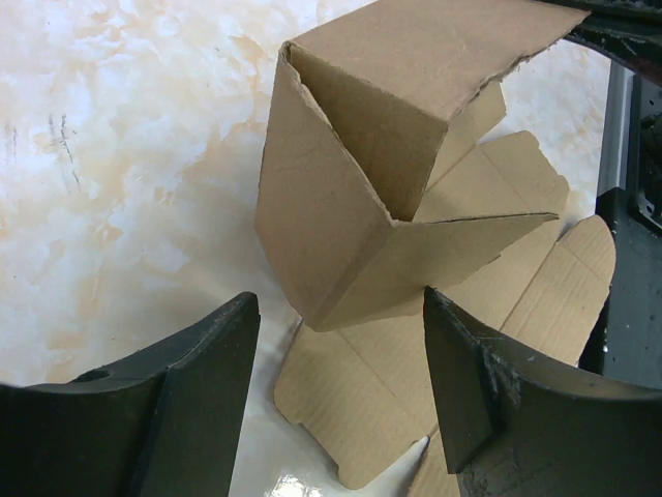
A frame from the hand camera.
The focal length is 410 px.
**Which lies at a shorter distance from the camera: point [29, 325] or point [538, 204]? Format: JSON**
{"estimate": "point [29, 325]"}

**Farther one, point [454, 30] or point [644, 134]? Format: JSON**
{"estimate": "point [644, 134]"}

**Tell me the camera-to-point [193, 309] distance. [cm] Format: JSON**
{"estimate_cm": 17.7}

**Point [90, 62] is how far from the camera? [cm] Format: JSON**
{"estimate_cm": 19.3}

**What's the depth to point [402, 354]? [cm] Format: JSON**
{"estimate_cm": 20.8}

